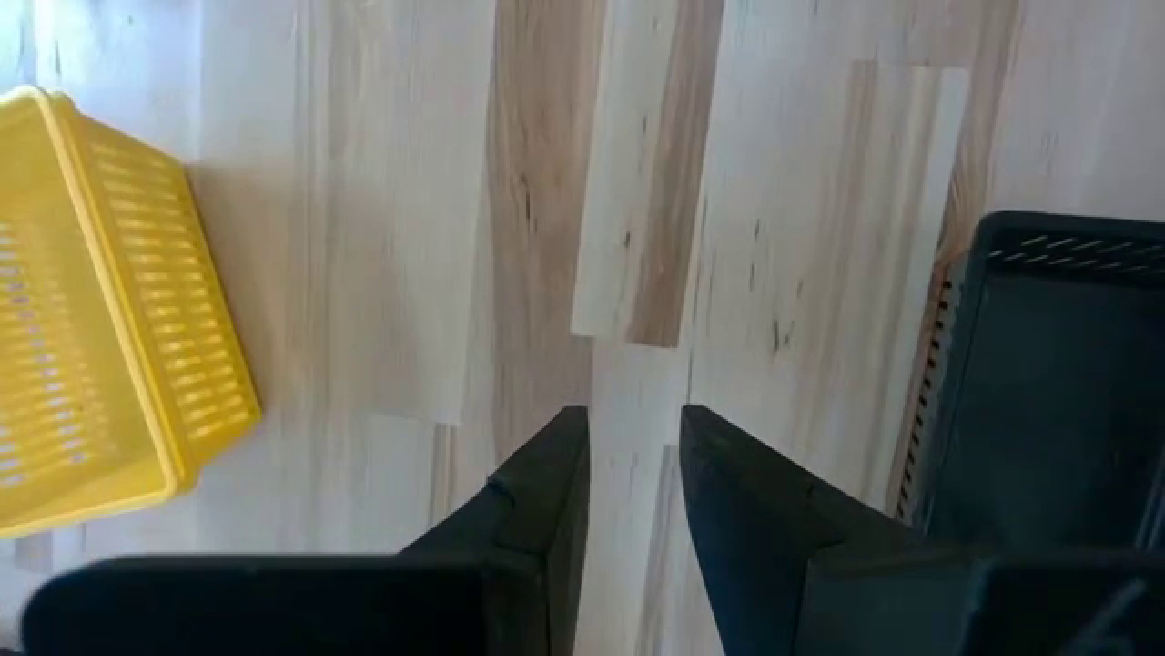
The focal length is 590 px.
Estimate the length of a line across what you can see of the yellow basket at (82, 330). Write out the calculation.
True span ≈ 14.3 cm
Edge pixels: (130, 139), (130, 509)
Span in pixels = 509 − 139 = 370 px
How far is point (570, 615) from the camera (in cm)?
8.1
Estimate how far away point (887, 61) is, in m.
0.208
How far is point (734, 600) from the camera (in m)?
0.079
